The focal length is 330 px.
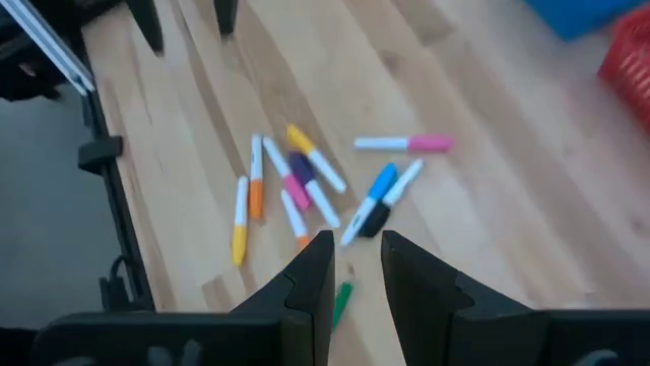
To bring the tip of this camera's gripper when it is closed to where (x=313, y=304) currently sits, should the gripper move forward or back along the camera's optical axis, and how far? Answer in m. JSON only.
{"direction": "back", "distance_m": 0.048}

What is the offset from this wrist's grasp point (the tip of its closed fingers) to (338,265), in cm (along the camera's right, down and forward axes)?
(0.1, 5.6, 19.2)

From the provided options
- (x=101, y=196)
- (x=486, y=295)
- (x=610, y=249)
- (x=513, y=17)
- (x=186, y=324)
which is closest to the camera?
(x=186, y=324)

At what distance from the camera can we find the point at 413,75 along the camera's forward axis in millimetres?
330

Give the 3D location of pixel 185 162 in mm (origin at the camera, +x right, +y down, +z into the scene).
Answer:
(-156, -25, 364)

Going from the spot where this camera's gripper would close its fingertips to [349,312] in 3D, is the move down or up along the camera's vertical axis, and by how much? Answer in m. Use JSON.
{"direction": "down", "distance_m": 0.094}

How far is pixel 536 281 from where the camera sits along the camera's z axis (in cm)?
26.4

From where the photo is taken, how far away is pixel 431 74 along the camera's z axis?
326 mm

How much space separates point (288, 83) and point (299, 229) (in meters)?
0.160

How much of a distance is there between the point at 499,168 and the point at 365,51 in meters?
0.179

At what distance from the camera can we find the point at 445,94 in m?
0.318

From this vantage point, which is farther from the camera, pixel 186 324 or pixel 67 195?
pixel 67 195

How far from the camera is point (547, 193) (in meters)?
0.278

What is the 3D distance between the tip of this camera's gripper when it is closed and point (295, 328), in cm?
6.8

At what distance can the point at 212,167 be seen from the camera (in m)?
0.355

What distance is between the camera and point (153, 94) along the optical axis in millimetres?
397

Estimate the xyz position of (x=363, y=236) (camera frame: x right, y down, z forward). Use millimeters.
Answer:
(34, 48, 303)

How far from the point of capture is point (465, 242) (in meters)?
0.283

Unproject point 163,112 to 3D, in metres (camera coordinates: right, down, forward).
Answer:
(-0.193, -0.085, 0.387)

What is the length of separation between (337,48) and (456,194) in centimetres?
19.8

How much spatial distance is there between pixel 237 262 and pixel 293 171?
10.3 cm

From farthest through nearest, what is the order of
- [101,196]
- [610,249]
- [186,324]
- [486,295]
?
[101,196] → [610,249] → [486,295] → [186,324]

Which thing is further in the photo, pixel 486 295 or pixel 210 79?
pixel 210 79

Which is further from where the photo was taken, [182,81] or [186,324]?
[182,81]

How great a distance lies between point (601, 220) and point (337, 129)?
23.9cm

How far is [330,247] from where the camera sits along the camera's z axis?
0.091m

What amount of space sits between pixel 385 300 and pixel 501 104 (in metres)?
0.208
